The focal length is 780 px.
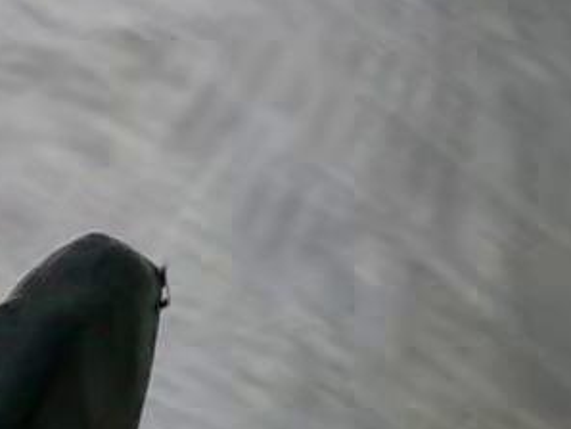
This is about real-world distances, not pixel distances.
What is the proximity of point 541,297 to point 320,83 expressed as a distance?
26.5 cm

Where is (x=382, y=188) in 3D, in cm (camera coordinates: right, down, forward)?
(6.2, -1.6, 50.1)

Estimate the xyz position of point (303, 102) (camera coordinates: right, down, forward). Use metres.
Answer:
(0.014, -0.082, 0.584)

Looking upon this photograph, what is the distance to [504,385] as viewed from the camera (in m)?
0.370

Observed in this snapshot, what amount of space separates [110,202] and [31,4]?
11.30 inches

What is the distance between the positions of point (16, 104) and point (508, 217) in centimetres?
33.1

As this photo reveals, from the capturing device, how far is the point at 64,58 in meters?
0.597

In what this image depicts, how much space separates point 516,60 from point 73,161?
1.364 feet

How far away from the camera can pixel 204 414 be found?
337 millimetres

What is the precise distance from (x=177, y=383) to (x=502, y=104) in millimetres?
392

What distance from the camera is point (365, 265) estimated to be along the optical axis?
0.433 metres

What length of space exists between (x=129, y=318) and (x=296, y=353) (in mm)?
286

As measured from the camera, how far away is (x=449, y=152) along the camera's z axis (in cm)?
54.9

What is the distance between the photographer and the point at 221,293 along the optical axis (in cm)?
40.1

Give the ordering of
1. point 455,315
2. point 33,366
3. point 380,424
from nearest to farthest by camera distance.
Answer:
point 33,366, point 380,424, point 455,315

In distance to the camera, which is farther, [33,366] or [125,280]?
[125,280]

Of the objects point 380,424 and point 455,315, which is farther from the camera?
point 455,315

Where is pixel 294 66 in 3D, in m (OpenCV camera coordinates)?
(0.007, -0.118, 0.631)

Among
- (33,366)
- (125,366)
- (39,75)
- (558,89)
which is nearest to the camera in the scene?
(33,366)

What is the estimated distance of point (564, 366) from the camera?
0.384 meters

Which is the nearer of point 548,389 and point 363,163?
point 548,389

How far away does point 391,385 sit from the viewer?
0.362 metres

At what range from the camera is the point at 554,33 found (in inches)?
30.27
